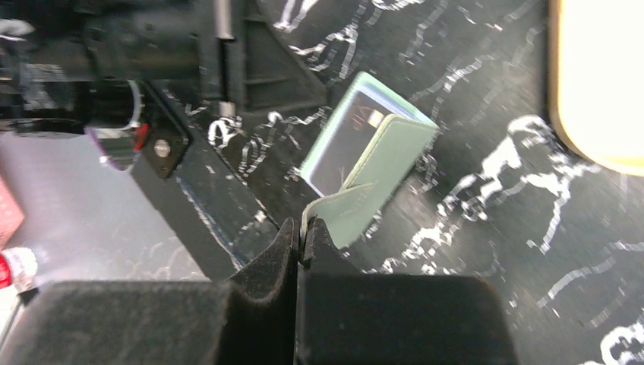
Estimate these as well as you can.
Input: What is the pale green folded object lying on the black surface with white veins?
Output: A folding card holder.
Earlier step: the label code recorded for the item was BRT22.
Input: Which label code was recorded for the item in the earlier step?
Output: BRT22
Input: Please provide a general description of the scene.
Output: A black gripper reaches over a dark, white-veined marble-patterned surface, where a pale green folding holder with a dark card inside lies open. A second dark mechanical device extends in from the upper left, and part of a pale object with a tan edge is visible at the upper right. Small purplish light reflections are scattered across the surface.
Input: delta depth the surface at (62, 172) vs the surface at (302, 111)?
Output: 20.5cm.
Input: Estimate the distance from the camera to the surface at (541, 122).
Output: 21.2cm.
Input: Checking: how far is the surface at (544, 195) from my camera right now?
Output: 21.7cm.
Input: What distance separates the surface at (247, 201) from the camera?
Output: 33.7cm.
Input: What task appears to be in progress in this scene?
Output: The gripper appears to be handling a small folding holder that has a dark card inside it.
